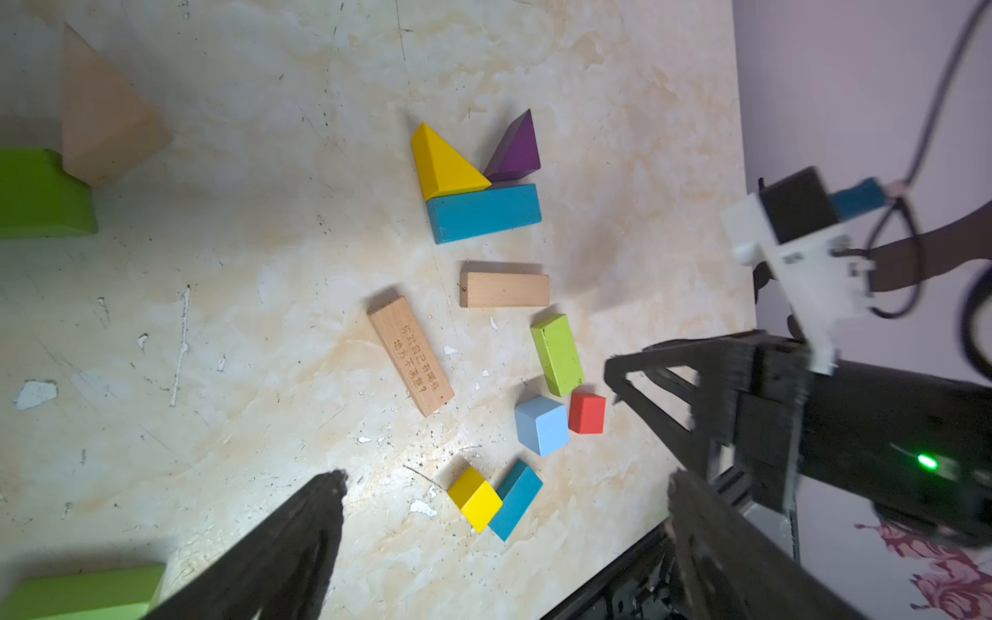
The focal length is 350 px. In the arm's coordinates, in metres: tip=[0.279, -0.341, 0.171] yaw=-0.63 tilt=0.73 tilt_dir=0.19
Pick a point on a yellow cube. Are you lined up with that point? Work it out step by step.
Yellow cube: at (473, 496)
Where the gripper would land, going straight down: (374, 386)
Gap right in the image: about 0.063 m
Gap up in the image: about -0.074 m
Image right, in the arm's axes = (cos(yaw), sin(yaw)) = (cos(-0.63), sin(-0.63)) = (0.808, -0.589)
Image up, in the arm's axes = (-sin(yaw), cos(yaw)) = (0.589, 0.808)
Move = gap right * image right + gap up * image up = 0.063 * (0.808, -0.589) + (-0.074) * (0.589, 0.808) = (0.007, -0.097) m
New position = tip + move = (0.279, -0.341) + (0.007, -0.097) = (0.286, -0.438) m
Distance to move = sqrt(0.007^2 + (-0.097)^2) = 0.097 m
Lined up (within 0.02 m)? 0.097 >= 0.02, so no
